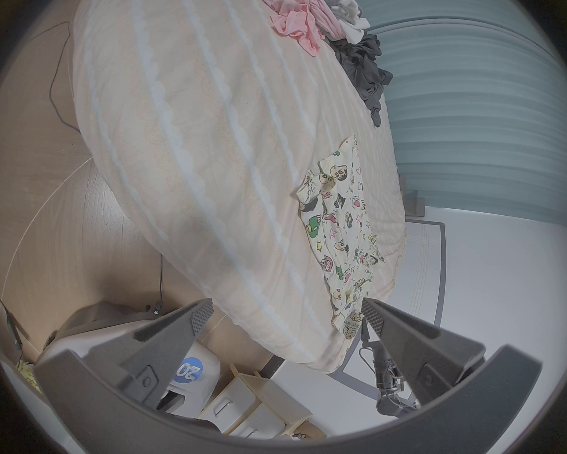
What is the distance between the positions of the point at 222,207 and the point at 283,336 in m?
0.303

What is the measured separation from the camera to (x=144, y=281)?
0.416 meters

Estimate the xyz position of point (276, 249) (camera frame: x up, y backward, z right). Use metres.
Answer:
(-0.035, -0.246, -0.011)

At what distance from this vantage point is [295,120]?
24.5 centimetres

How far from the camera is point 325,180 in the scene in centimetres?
30.7

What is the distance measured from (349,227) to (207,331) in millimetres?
742

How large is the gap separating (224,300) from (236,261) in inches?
3.22

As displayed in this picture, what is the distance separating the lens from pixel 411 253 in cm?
102.7

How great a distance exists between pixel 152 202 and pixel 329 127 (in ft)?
1.205

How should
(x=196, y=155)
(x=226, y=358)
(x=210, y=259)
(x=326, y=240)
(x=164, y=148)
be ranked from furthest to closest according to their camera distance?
(x=226, y=358)
(x=326, y=240)
(x=210, y=259)
(x=196, y=155)
(x=164, y=148)

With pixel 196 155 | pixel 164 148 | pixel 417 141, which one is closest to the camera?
pixel 164 148

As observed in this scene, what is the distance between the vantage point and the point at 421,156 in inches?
43.36

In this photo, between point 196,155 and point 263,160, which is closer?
point 196,155

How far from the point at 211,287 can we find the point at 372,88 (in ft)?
2.665

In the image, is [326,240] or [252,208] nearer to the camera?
[252,208]

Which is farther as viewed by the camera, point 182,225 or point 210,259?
point 210,259

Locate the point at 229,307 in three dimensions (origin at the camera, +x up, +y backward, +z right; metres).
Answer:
(-0.135, -0.241, -0.091)

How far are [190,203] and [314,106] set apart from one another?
0.297 meters

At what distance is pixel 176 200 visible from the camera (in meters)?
0.149

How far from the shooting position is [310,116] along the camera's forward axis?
0.264 meters

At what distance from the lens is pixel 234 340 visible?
710mm

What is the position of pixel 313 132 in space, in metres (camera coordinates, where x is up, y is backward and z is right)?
(0.179, -0.269, 0.056)

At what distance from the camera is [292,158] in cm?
25.0
